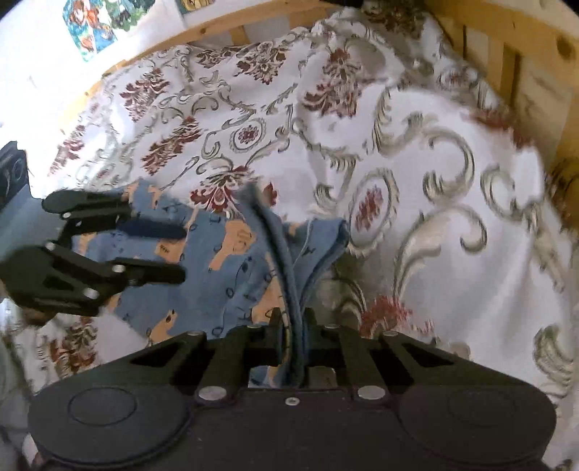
<question>If I drew a straight line from point (140,163) to point (468,214), how long would it be? Report lengths in centimeters. Return JSON.</question>
<answer>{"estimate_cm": 58.9}</answer>
<question>Tell me the depth offset from point (468,214) to point (96,209). Report lengths in centimeters. Return JSON.</question>
<answer>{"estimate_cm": 5.1}</answer>
<question>Point (342,334) is how far from the camera? Report lengths in centimeters. Return JSON.</question>
<answer>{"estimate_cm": 8.9}</answer>
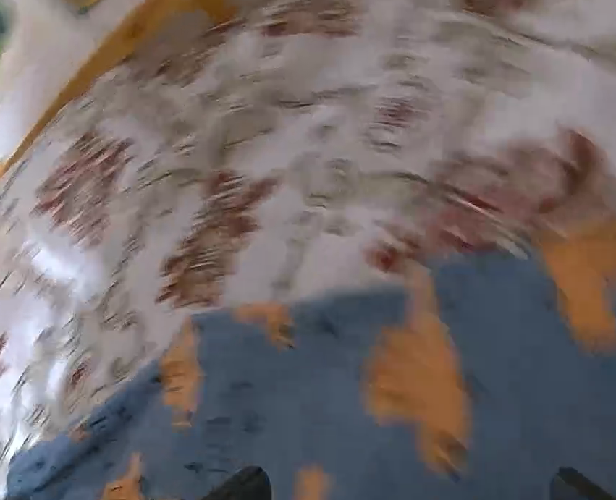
<question>If I drew a straight line from point (584,22) to point (386,38), how long would it be? Report lengths in centimeters. Return JSON.</question>
<answer>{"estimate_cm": 22.5}</answer>
<question>Tell me the depth offset from point (541,92) to point (255,154). Report lengths in centimeters. Return JSON.</question>
<answer>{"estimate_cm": 27.5}</answer>
<question>Point (1,424) is how far from the camera? Report lengths in centimeters. Return JSON.</question>
<answer>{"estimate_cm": 48.7}</answer>
